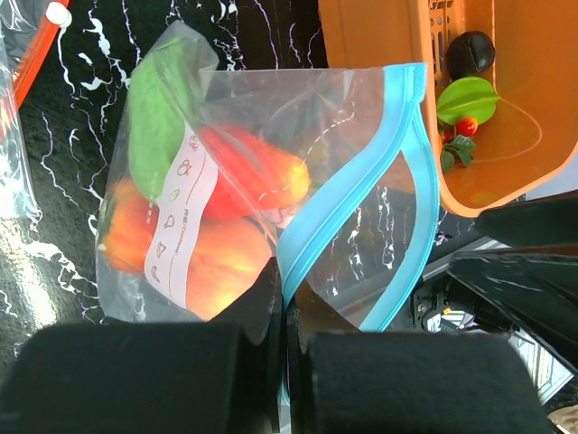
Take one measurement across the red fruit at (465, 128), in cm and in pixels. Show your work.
Physical size ≈ 2.7 cm
Endpoints: (460, 134), (475, 118)
Apparent size = √((475 − 460)² + (134 − 118)²) = 22 px
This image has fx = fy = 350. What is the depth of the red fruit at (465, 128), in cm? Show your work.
Depth = focal length × physical size ÷ apparent size = 350 × 2.7 ÷ 22 = 43.0 cm
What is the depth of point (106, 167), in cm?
31.9
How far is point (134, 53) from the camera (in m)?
0.312
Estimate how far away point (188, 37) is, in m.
0.328
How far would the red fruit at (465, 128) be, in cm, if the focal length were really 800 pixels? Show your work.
Depth = focal length × physical size ÷ apparent size = 800 × 2.7 ÷ 22 = 98.2 cm
